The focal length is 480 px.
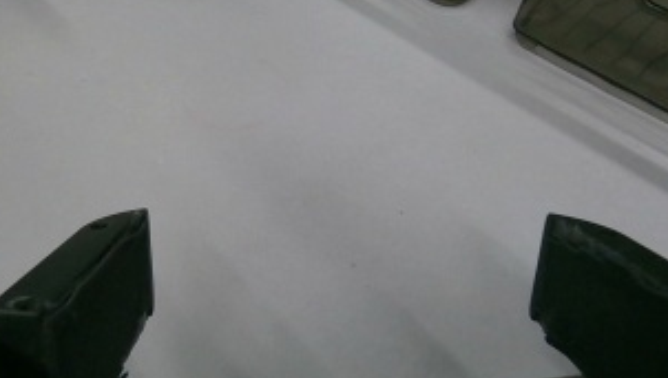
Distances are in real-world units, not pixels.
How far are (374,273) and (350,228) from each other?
0.02m

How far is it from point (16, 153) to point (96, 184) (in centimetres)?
3.4

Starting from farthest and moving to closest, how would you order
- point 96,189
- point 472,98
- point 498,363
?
1. point 472,98
2. point 96,189
3. point 498,363

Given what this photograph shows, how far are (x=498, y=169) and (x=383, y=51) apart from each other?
2.67 inches

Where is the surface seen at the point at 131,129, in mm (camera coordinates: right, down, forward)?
(-71, -21, 163)

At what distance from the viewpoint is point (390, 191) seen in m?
0.15

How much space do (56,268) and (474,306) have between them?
0.10 metres

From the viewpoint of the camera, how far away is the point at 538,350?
122 mm

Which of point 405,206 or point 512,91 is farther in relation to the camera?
point 512,91

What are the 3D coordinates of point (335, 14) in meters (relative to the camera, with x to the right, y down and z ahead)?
(0.000, -0.075, 0.208)

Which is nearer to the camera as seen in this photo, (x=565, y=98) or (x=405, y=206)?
(x=405, y=206)

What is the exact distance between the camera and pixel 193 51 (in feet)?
0.62

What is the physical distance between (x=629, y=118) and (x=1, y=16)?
0.26m

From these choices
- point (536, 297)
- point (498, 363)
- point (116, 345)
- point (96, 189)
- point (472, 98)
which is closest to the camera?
point (116, 345)

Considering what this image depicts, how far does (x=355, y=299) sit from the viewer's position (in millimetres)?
128

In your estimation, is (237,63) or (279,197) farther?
(237,63)

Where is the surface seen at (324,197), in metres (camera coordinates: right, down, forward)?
(-0.003, 0.003, 0.148)

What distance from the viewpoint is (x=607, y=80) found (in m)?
0.18

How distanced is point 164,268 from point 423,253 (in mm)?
73

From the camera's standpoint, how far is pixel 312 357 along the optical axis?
0.12 m

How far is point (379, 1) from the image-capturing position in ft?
0.70

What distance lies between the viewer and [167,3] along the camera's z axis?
211 mm

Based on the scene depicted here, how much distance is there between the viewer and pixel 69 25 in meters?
0.20
